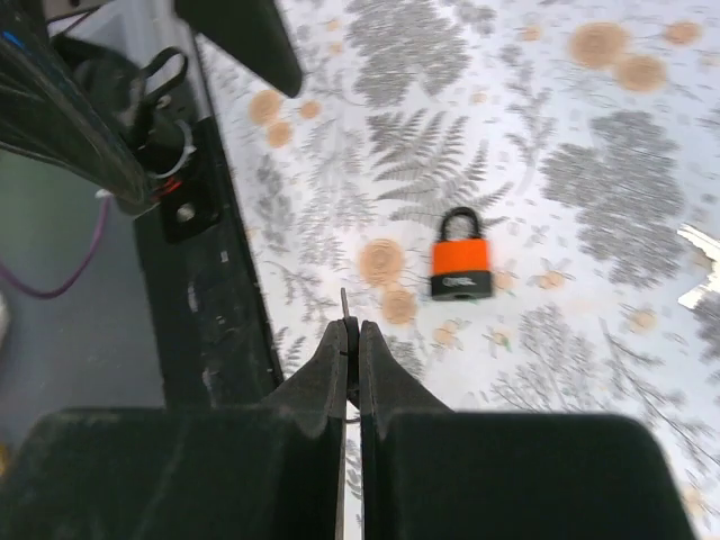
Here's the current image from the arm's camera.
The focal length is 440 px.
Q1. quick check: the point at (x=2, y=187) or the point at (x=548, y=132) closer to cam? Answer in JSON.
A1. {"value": "point at (x=548, y=132)"}

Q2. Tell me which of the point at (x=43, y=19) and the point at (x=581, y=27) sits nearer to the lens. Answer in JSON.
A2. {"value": "point at (x=43, y=19)"}

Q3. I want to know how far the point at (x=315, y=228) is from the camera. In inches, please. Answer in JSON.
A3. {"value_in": 15.7}

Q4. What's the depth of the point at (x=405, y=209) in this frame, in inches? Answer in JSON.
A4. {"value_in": 14.6}

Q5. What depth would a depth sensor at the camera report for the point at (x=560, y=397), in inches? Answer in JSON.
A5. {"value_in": 11.8}

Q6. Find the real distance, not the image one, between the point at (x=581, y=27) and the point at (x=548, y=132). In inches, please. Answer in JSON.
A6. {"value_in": 3.6}

